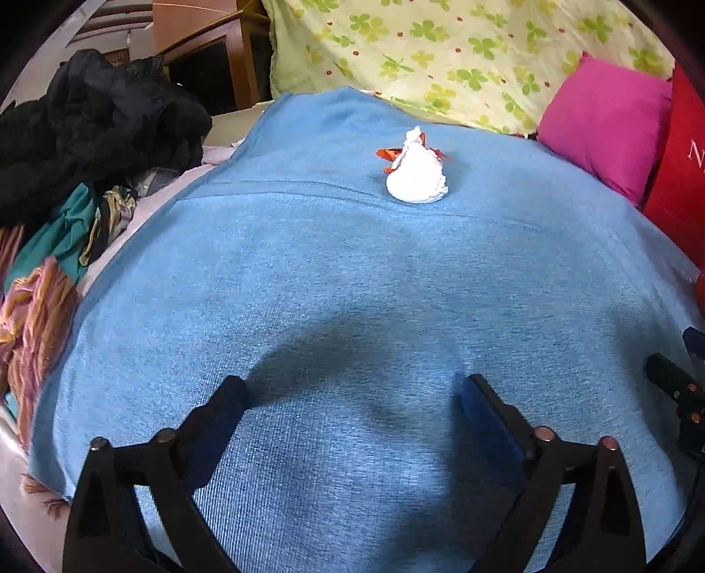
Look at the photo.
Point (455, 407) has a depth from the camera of 0.101 meters.
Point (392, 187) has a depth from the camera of 0.219 meters.
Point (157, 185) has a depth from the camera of 0.395 meters.
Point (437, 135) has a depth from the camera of 0.394 meters.
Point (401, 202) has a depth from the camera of 0.223 meters.
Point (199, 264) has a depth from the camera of 0.178 meters.
